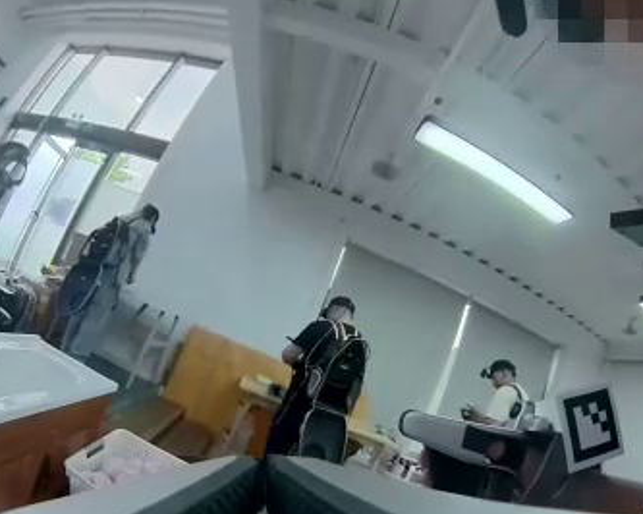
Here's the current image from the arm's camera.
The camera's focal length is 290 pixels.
what is distance of the spot at pixel (257,395) to the camera
Report lengths in feet. Tell me briefly. Answer: It's about 6.9 feet away.
In this picture, how far from the camera is the spot at pixel (533,288)? Report lengths in feet. Tell me briefly. Answer: The spot at pixel (533,288) sits about 12.1 feet away.
Need depth of the spot at pixel (141,354) from the camera. Report lengths in feet. Tell me briefly. Answer: Somewhere near 8.2 feet.
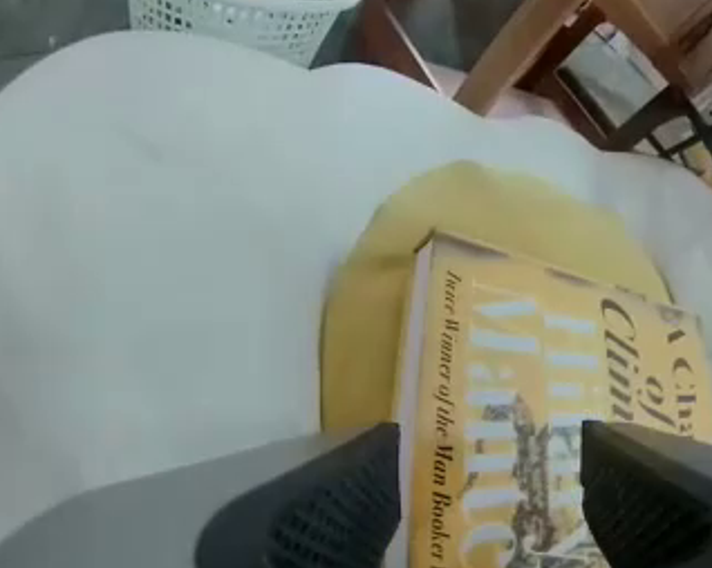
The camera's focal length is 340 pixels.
what is distance of the spot at pixel (269,5) to the camera
Report lengths in feet. Tell me briefly. Answer: It's about 0.8 feet away.
In this picture, how far from the camera is the spot at pixel (648,128)? Report lengths in feet. Tell me briefly. Answer: The spot at pixel (648,128) sits about 1.2 feet away.
Need depth of the spot at pixel (502,186) from the camera. Report lengths in feet. Tell me briefly. Answer: Somewhere near 0.8 feet.
